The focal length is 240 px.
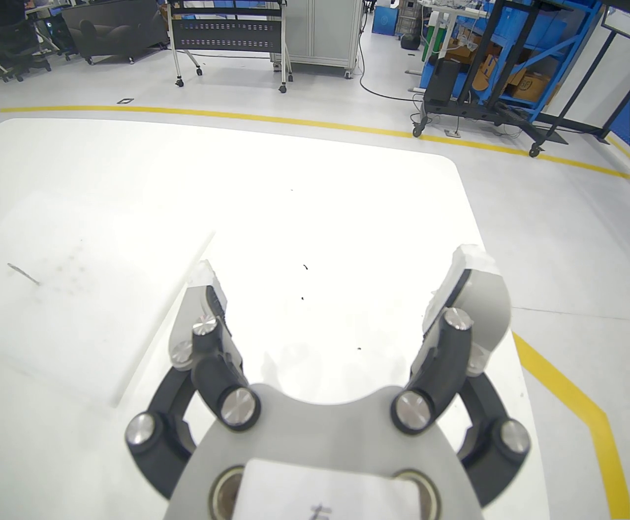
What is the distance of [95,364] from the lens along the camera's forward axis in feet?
0.644

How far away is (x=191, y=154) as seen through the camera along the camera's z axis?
1.280ft

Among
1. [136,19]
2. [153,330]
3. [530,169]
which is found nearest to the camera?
[153,330]

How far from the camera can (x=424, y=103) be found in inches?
72.61

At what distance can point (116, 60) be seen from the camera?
2.803 metres

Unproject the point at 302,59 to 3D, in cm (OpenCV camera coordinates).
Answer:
(-18.4, -212.3, 255.7)

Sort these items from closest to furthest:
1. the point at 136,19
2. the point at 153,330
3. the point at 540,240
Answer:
the point at 153,330
the point at 540,240
the point at 136,19

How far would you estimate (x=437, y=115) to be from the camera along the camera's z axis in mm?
2163

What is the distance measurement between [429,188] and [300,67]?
10.825 feet

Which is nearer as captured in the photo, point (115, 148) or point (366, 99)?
point (115, 148)

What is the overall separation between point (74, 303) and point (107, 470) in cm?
16.5

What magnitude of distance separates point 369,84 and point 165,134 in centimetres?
285.8

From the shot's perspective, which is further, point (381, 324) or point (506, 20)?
point (506, 20)

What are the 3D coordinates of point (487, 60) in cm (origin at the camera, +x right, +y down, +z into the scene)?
(160.6, -179.2, 209.0)

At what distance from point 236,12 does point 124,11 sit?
71.44 inches

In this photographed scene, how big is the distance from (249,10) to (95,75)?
2.158 metres

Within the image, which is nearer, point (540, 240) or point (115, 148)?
point (115, 148)

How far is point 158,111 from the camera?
1906mm

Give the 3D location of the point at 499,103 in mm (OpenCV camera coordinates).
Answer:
(1516, -1211, 1870)

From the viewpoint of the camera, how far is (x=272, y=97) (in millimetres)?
2211

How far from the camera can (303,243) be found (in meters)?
0.295

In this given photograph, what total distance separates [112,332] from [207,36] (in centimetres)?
279.0

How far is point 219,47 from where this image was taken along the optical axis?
2.042 meters
